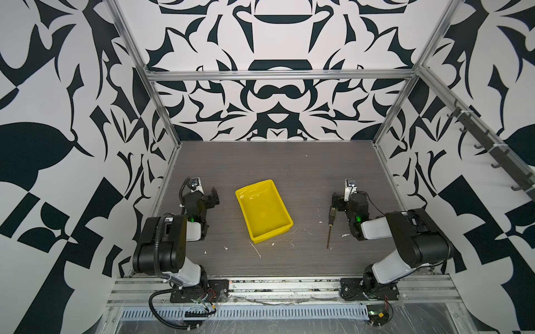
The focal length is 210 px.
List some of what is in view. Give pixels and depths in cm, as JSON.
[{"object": "yellow plastic bin", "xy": [265, 215], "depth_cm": 95.5}, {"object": "aluminium frame crossbar", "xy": [146, 75], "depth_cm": 93.5}, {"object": "aluminium base rail", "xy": [120, 290], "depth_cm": 76.7}]
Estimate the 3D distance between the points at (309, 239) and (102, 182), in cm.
79.5
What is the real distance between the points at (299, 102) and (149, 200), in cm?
88.6
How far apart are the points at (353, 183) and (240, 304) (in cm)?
60.0
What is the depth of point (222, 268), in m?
0.810
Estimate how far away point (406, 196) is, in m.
1.028
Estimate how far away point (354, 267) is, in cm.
81.0
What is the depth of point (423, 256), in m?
0.457
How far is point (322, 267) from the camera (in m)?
0.810
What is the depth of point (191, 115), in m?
1.146
